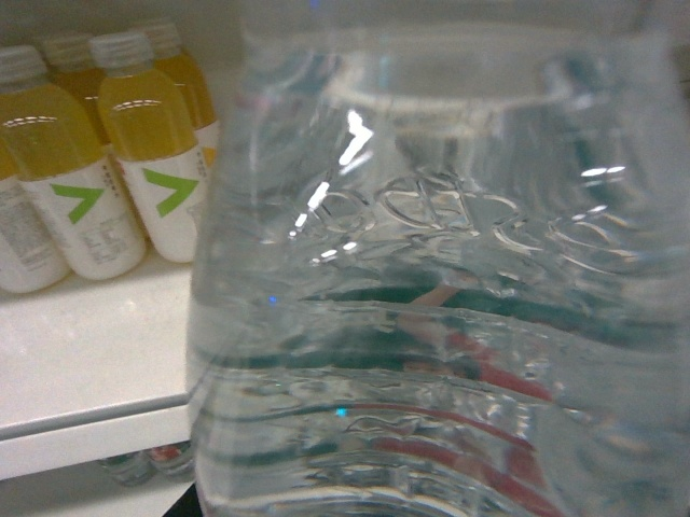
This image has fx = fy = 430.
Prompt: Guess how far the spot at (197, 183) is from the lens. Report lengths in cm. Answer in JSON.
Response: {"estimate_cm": 35.8}

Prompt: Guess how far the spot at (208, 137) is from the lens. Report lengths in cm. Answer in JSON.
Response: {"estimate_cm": 37.8}

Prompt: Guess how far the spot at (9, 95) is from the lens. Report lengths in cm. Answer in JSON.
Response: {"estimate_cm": 30.6}

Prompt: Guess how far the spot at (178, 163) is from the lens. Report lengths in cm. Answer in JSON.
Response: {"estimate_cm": 34.2}

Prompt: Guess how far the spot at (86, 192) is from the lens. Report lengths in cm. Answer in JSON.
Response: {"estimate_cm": 34.2}

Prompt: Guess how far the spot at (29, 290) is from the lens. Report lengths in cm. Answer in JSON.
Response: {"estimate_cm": 37.9}

